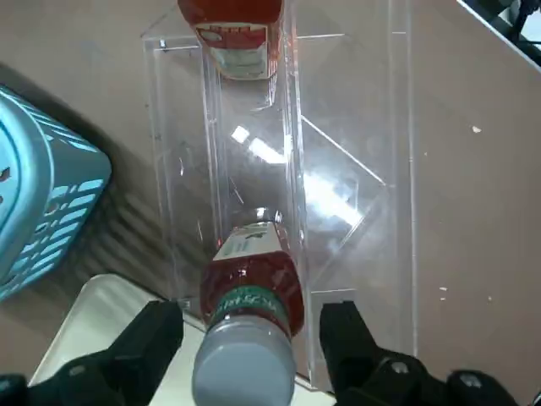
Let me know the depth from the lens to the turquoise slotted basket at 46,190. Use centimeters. About 22.1cm.
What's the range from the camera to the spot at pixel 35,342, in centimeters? About 40.9cm.
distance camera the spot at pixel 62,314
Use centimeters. About 40.6cm.
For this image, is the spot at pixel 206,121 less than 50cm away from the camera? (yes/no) Yes.
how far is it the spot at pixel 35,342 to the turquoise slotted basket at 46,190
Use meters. About 0.299m.
